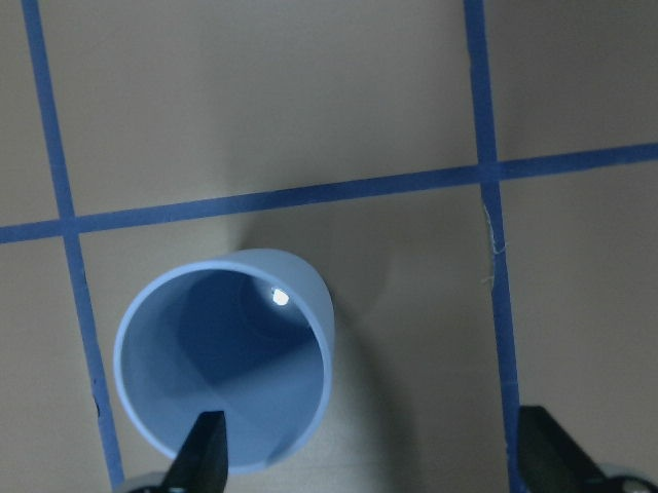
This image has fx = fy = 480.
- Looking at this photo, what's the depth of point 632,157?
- 0.243 metres.
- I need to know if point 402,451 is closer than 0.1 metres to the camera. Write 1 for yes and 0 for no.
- 0
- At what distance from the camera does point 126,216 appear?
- 0.270 metres.
